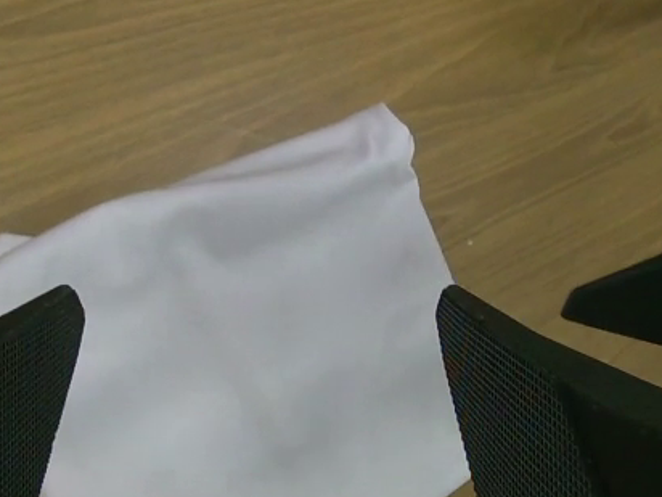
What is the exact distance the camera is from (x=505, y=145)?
402mm

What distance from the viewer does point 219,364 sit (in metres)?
0.287

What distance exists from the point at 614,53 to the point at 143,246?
36.1cm

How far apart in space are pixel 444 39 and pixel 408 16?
0.027m

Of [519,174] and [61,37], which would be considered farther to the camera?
[519,174]

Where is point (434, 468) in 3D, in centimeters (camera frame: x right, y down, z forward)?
(5.3, 11.4, 33.6)

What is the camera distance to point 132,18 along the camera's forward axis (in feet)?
1.006

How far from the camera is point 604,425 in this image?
0.249 feet

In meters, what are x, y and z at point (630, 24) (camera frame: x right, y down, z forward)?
(0.215, -0.161, 0.461)

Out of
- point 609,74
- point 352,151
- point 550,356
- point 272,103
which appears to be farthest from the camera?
point 609,74

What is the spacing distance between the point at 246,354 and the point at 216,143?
0.109m

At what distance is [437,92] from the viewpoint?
0.383 metres

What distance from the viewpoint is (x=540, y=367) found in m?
0.096

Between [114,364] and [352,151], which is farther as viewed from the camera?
[352,151]

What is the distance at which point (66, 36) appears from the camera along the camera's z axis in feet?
0.959

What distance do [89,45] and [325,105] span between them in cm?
12.9

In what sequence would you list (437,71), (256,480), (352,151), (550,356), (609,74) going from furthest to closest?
(609,74) > (437,71) > (352,151) > (256,480) > (550,356)

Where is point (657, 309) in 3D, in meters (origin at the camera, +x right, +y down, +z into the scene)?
(0.114, 0.021, 0.229)

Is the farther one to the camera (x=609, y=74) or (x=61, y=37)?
(x=609, y=74)

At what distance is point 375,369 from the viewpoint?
1.053ft

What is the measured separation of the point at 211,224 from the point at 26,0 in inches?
5.57

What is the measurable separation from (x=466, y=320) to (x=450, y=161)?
0.869 ft

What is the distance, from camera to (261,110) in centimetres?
33.3
